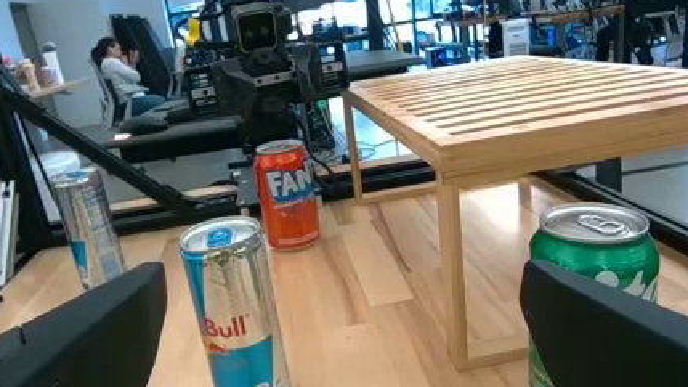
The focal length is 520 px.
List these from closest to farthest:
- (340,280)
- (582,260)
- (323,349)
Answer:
(582,260), (323,349), (340,280)

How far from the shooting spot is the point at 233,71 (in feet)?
1.76

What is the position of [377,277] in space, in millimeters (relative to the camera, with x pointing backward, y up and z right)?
(-528, -84, 32)

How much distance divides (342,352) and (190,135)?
2.754ft

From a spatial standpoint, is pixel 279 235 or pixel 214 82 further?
pixel 279 235

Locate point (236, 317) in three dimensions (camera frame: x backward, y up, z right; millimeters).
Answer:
(-309, -75, -66)

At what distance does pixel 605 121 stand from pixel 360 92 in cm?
30.7

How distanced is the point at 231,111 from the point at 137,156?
69.0 centimetres

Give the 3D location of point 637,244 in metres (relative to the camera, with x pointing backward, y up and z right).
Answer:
(-0.284, -0.027, 0.152)

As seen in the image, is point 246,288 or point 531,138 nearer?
point 246,288

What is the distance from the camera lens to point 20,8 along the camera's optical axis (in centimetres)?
450.7

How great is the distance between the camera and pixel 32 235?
708 mm

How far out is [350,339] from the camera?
0.43 metres

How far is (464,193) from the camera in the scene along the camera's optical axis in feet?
2.40

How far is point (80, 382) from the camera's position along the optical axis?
71mm

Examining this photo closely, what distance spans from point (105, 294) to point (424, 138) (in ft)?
0.96

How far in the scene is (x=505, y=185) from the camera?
2.407ft

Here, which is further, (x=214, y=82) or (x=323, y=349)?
(x=214, y=82)

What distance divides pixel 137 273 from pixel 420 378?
0.32 m

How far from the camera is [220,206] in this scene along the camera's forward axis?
744 millimetres

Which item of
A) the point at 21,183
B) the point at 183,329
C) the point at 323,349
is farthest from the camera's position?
the point at 21,183

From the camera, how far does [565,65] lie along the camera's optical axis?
58.4 cm

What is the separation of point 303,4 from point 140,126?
0.56 m
